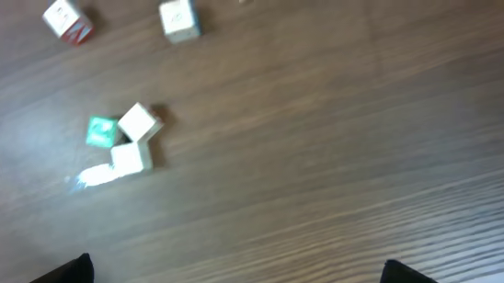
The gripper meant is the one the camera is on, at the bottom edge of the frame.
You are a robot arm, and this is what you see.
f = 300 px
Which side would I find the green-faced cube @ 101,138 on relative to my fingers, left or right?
Left.
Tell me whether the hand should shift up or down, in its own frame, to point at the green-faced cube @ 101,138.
Down.
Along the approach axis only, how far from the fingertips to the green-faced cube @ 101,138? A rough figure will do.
22 cm.
